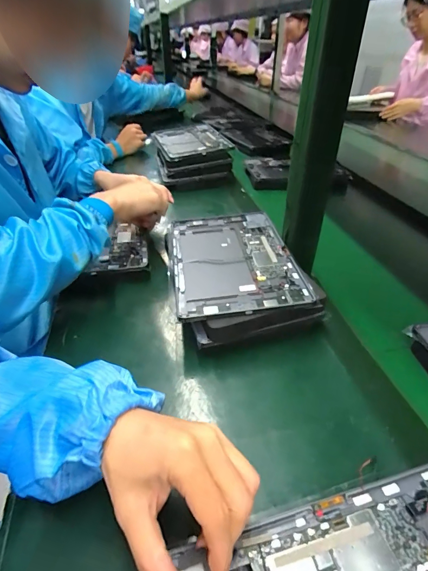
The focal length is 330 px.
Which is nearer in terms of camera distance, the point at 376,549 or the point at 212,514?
the point at 212,514

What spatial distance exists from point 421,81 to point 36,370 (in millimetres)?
2016

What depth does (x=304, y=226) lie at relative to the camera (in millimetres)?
817

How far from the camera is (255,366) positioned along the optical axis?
1.311ft

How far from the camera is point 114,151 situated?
3.350ft

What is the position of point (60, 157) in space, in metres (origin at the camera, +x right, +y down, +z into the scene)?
(-0.337, -0.281, 0.748)

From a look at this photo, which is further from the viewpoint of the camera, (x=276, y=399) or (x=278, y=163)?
(x=278, y=163)

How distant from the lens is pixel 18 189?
1.758ft

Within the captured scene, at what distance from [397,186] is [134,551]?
111.2 cm

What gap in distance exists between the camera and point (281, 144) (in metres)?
1.133

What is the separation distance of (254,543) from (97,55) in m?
0.723

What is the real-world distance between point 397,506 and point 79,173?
0.756 meters

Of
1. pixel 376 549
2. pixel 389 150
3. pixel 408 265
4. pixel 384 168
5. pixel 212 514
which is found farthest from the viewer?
pixel 389 150

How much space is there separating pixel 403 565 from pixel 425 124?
1.871m

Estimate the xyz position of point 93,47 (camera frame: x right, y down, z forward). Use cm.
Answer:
(-20.5, -40.5, 58.6)

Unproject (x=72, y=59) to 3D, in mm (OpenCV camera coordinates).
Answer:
(-252, -401, 611)

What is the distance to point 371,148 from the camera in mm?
1220

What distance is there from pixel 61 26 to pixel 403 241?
2.424ft

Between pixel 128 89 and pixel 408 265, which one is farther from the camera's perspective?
pixel 128 89

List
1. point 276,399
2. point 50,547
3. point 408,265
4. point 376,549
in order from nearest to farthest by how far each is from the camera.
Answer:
point 376,549, point 50,547, point 276,399, point 408,265

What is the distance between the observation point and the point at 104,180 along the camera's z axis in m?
0.690

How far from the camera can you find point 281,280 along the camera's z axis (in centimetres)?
43.4

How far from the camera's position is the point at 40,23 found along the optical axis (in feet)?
1.897
